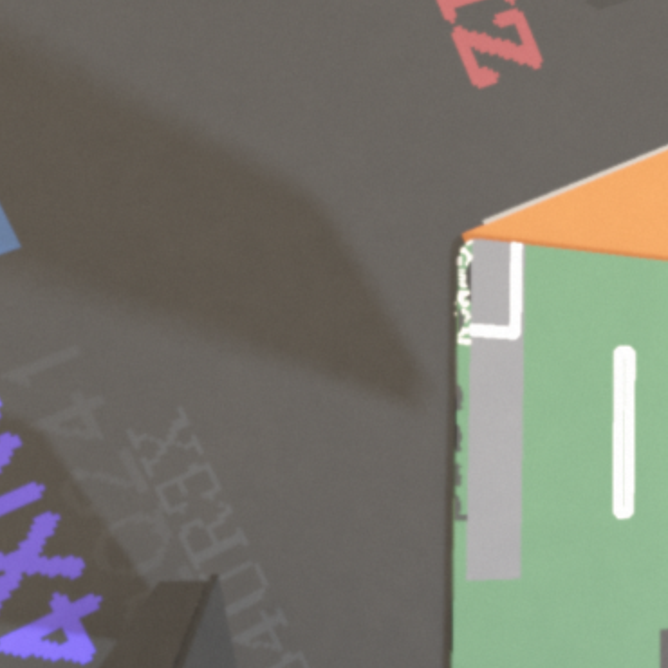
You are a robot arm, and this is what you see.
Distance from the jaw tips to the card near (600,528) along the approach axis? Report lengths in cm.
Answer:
Roughly 2.7 cm ahead of the tips.
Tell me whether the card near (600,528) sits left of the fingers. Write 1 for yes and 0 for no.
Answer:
0
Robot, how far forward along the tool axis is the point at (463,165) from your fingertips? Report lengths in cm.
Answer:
5.1 cm along the approach axis.
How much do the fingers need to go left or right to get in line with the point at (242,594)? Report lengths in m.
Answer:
0.036 m left, more or less.
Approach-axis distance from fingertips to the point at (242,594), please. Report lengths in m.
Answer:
Looks like 0.010 m.
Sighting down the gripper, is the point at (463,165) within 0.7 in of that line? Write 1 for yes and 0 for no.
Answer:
0
